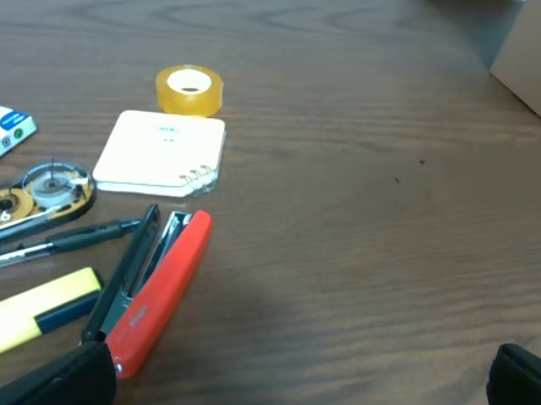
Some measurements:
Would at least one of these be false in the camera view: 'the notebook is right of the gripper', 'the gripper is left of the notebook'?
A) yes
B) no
A
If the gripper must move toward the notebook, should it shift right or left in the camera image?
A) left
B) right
A
